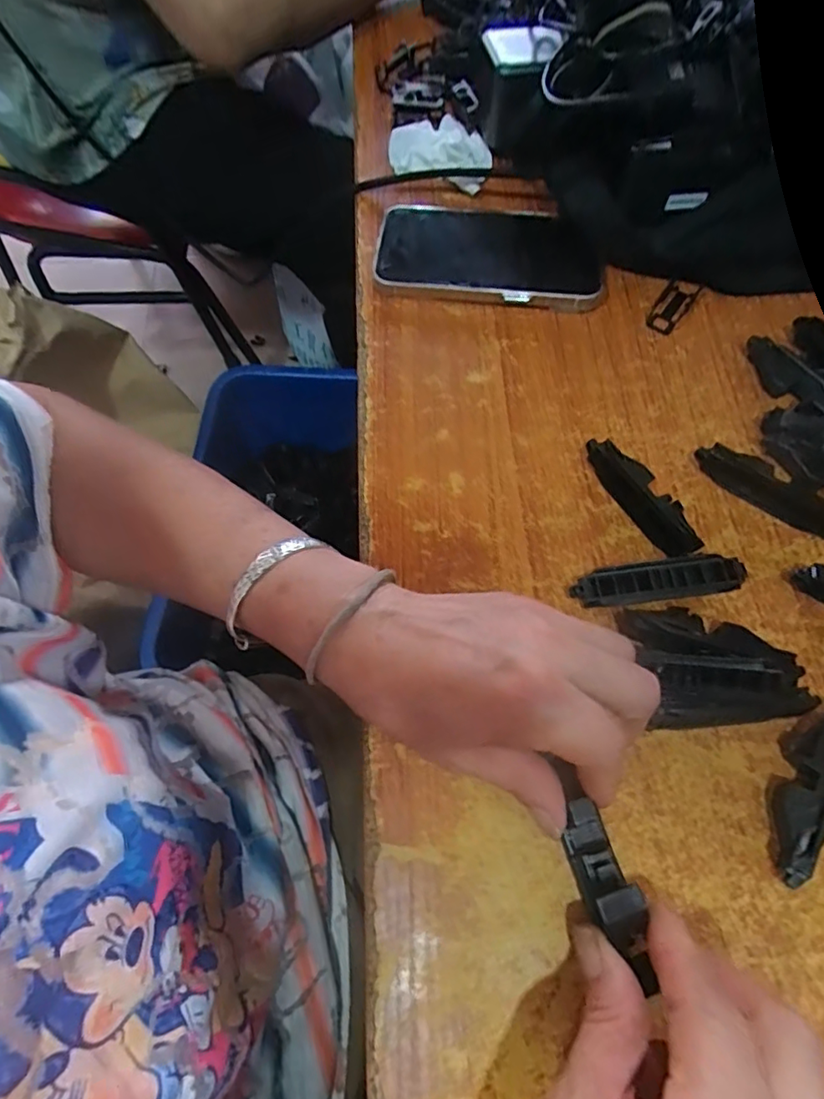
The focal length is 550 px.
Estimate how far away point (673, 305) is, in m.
0.35
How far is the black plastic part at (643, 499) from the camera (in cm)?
29.9
